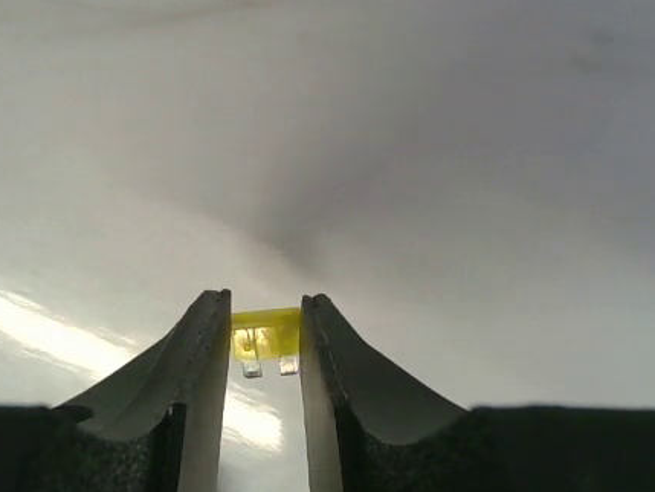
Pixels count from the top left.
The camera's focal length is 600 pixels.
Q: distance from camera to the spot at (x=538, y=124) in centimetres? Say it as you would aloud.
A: Seventeen centimetres
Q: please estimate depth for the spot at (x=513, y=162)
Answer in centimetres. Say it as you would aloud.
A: Seventeen centimetres
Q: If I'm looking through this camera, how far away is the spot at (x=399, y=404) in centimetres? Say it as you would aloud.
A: Eight centimetres
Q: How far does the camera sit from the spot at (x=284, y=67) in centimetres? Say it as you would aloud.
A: Sixteen centimetres
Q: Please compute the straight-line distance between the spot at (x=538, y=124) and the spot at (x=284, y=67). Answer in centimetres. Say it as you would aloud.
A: Seven centimetres
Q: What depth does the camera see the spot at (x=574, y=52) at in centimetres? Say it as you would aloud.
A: Sixteen centimetres
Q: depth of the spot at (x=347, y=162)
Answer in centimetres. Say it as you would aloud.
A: Seventeen centimetres
